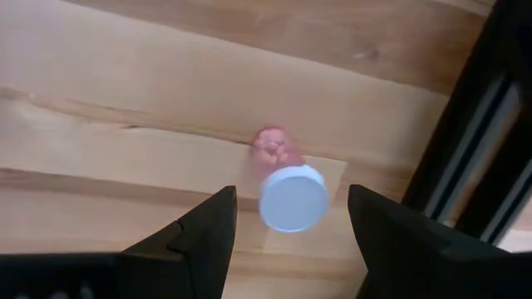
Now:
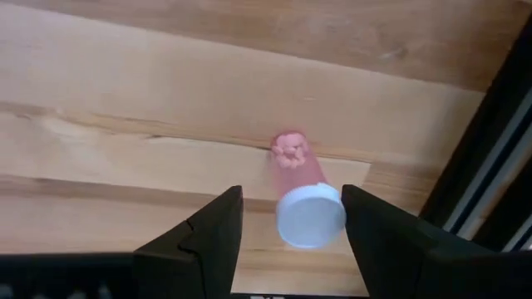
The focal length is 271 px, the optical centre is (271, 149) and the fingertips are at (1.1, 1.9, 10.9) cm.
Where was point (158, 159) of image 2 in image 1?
[134, 151]
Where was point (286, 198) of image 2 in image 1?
[268, 179]
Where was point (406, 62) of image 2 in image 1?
[378, 63]
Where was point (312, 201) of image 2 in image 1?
[291, 179]
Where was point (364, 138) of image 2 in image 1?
[341, 136]
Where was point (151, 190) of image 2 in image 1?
[124, 184]
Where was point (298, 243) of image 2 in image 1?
[281, 227]
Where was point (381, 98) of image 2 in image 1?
[356, 97]
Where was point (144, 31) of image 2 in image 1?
[130, 20]
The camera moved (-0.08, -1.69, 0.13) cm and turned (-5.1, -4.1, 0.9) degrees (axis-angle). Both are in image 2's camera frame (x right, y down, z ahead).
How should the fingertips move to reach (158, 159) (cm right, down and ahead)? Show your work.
Same point in image 1: (134, 151)
Lens distortion: small
Corrected for the turn = (134, 151) rotated by (5.1, 4.1, -0.9) degrees = (157, 129)
Parallax in y = 129 − 159 = -30 px
Pixels from centre = 129 − 149 = -20 px
Depth = (focal length × move down − pixels from centre × move ahead) ÷ parallax = (271 × (-1.69) − (-20) × 0.13) ÷ (-30) = (-457.99 − (-2.6)) ÷ (-30) = -455.39 ÷ (-30) = 15.2 cm
Right of the camera = (x − centre x) × depth ÷ focal length = (158 − 271) × 15.2 ÷ 271 = -6.3 cm
Down from the camera = (y − centre y) × depth ÷ focal length = (159 − 149) × 15.2 ÷ 271 = 0.6 cm
From the fingertips = (right, down, depth) − fingertips = (-6.3, 0.6, 15.2) − (1.1, 1.9, 10.9) = (-7.4, -1.3, 4.3) cm
If I closed now, would that point be between the fingertips? no
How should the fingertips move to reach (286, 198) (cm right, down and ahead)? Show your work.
Same point in image 1: (268, 179)
Lens distortion: small
Corrected for the turn = (268, 179) rotated by (5.1, 4.1, -0.9) degrees = (288, 155)
Parallax in y = 155 − 198 = -43 px
Pixels from centre = 155 − 149 = 6 px
Depth = (focal length × move down − pixels from centre × move ahead) ÷ parallax = (271 × (-1.69) − 6 × 0.13) ÷ (-43) = (-457.99 − 0.78) ÷ (-43) = -458.77 ÷ (-43) = 10.7 cm
Right of the camera = (x − centre x) × depth ÷ focal length = (286 − 271) × 10.7 ÷ 271 = 0.6 cm
Down from the camera = (y − centre y) × depth ÷ focal length = (198 − 149) × 10.7 ÷ 271 = 1.9 cm
From the fingertips = (right, down, depth) − fingertips = (0.6, 1.9, 10.7) − (1.1, 1.9, 10.9) = (-0.5, 0.0, -0.2) cm
If I closed now, would that point be between the fingertips? yes
